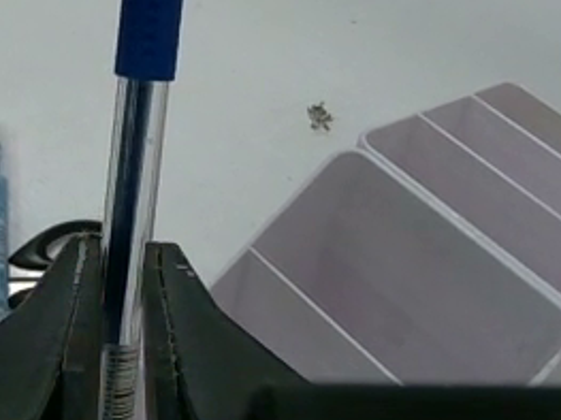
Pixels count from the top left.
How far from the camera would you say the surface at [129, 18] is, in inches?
About 5.4 inches.
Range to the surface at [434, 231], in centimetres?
About 30.0 centimetres.
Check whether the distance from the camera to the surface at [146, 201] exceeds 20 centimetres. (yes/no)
No.
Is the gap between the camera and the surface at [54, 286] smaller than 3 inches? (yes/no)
No.
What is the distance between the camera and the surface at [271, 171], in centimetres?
About 46.5 centimetres.
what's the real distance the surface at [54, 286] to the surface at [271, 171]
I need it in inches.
About 13.9 inches.
